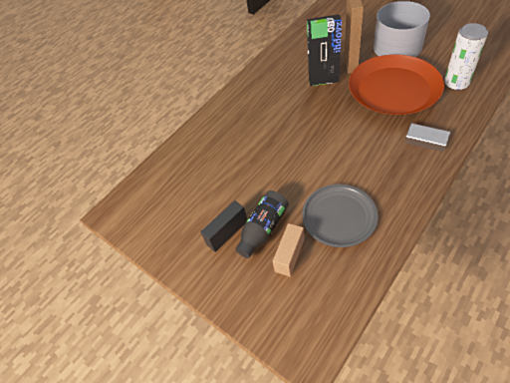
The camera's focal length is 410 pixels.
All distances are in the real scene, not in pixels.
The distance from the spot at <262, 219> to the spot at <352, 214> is 6.7 in.
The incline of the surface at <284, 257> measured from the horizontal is 1 degree.
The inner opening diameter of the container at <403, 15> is 4.5 in.
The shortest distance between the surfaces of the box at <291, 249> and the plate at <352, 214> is 0.5 in.
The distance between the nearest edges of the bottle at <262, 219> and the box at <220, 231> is 0.5 in.
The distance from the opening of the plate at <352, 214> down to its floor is 0.3 in.
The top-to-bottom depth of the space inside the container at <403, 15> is 3.2 in.
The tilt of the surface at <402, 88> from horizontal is 0 degrees.
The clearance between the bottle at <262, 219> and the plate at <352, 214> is 1.1 in.
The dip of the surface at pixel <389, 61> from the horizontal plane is 40 degrees.
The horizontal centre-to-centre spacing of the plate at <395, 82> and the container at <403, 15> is 6.6 in.
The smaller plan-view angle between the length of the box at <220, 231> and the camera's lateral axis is 46 degrees.
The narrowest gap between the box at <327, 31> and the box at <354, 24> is 1.0 in.
